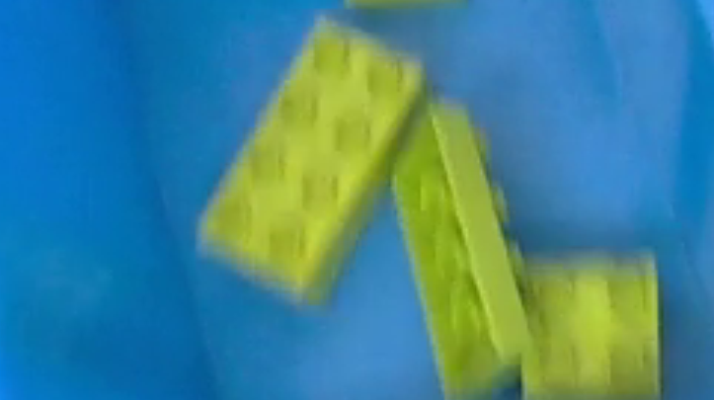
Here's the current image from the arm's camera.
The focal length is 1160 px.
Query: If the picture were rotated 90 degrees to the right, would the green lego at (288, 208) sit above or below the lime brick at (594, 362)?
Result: above
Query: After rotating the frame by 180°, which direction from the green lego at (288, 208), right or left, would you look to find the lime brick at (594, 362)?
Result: left
